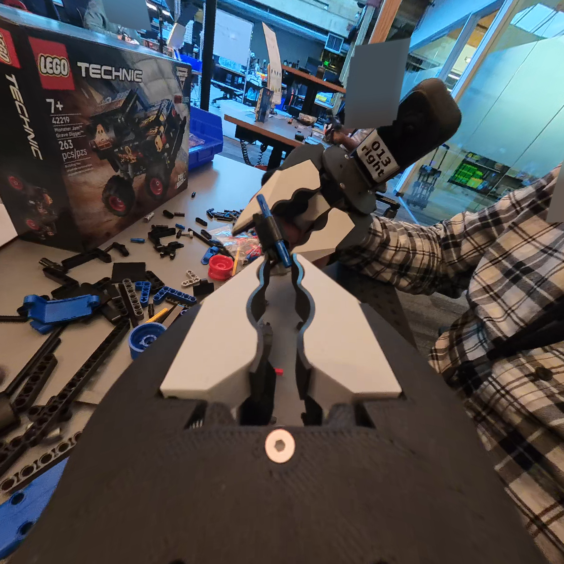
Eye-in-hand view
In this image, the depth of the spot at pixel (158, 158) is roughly 350mm.
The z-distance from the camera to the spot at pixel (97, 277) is 256mm.
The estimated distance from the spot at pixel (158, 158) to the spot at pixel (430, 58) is 6480mm.
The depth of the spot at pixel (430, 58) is 4457mm.
